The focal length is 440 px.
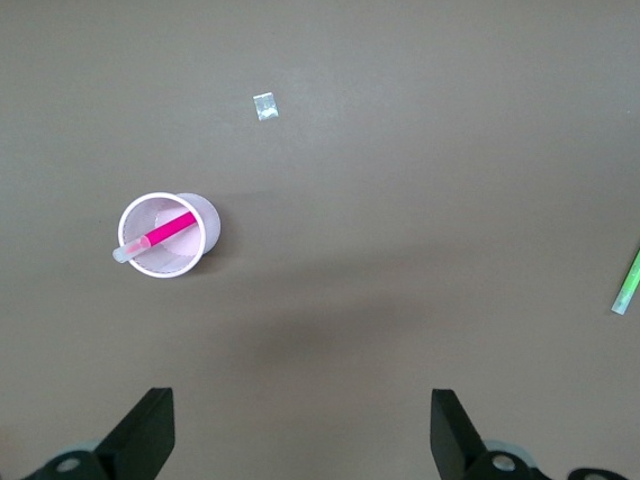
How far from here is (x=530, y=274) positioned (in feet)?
1.90

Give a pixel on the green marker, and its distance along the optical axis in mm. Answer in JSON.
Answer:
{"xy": [638, 269], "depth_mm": 572}

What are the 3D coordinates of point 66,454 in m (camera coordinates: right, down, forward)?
(-0.062, 0.052, 0.108)

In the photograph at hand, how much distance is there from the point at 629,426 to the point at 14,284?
34.21 inches

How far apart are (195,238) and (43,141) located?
216 mm

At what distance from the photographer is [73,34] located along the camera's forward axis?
1.677ft

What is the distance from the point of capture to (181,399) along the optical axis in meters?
0.59

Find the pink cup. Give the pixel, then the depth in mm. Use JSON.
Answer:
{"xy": [203, 242], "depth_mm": 471}

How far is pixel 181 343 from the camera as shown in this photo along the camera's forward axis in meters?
0.58

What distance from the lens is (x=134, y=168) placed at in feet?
1.77

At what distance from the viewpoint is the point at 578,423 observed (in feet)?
2.03

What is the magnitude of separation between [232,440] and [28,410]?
272 mm

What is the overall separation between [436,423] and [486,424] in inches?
21.66

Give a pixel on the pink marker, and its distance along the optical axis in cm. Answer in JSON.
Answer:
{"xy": [161, 235], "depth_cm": 47.4}

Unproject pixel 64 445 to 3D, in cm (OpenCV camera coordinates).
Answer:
(-34.7, 28.0, 60.1)

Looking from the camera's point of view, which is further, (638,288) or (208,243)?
(638,288)

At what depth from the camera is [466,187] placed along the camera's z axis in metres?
0.56

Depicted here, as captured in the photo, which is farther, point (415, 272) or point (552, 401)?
point (552, 401)

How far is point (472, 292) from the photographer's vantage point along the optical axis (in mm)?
580

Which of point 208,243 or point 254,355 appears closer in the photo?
point 208,243
